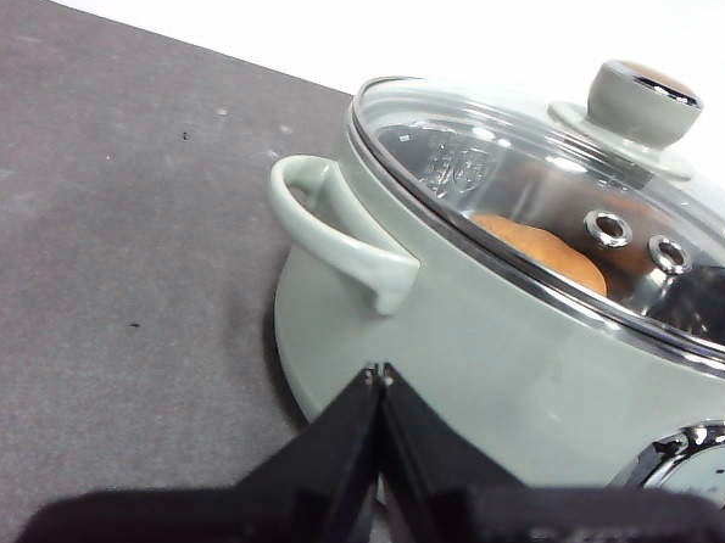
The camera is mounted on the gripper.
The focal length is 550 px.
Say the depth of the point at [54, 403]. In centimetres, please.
23.1
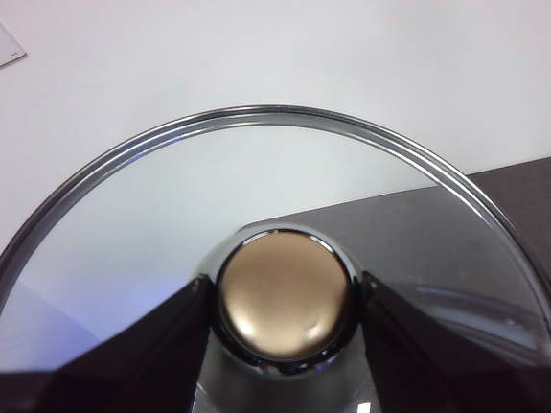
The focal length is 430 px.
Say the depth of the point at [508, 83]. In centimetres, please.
66.6
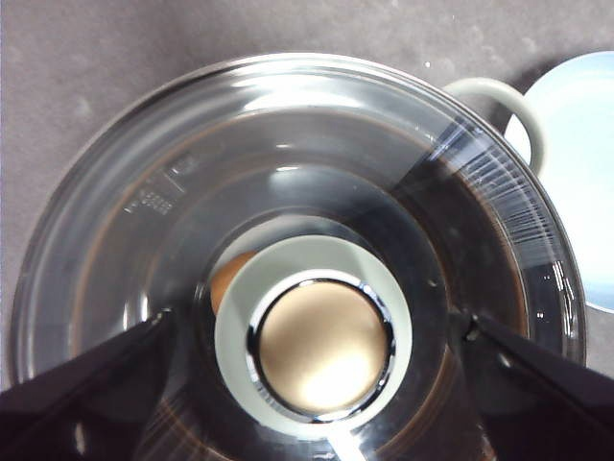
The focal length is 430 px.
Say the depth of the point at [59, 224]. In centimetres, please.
18.7
